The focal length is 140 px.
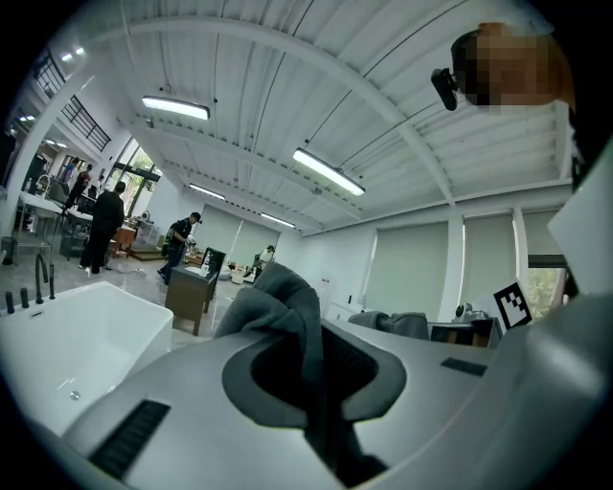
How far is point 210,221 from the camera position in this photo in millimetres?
4205

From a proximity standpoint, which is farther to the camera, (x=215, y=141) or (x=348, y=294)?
(x=348, y=294)

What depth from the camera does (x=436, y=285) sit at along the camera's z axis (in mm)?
1786

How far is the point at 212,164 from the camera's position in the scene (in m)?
2.828

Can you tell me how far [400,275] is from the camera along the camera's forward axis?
238.6 cm

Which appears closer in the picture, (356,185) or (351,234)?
(356,185)

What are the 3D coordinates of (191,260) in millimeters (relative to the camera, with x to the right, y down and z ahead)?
(-3845, 484, 3974)

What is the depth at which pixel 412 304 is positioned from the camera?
79.18 inches

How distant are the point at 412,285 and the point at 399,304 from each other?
0.399 metres

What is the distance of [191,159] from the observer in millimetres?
2691

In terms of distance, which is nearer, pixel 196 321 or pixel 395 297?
pixel 196 321

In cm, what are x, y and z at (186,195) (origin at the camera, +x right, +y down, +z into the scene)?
(-405.6, -167.3, 382.5)

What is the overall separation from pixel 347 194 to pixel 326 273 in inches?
87.60

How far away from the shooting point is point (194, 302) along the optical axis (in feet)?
4.483

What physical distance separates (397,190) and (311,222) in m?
2.869

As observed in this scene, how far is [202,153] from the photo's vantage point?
2.467 meters

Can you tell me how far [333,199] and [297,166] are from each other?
1008 mm
